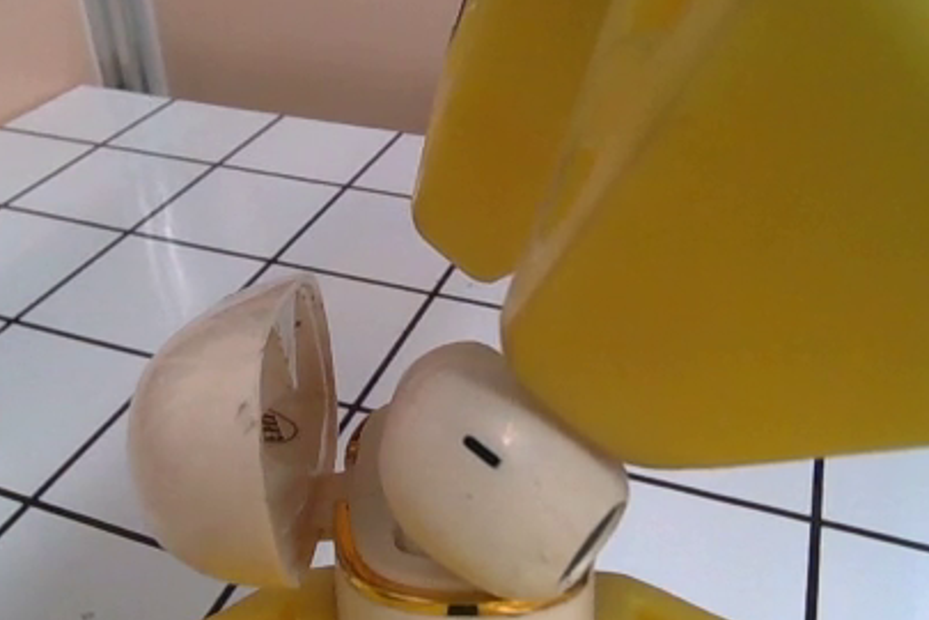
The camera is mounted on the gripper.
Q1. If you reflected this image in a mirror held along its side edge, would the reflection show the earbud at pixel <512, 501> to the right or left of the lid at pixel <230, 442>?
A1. left

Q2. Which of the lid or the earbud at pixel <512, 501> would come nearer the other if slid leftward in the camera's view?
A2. the earbud

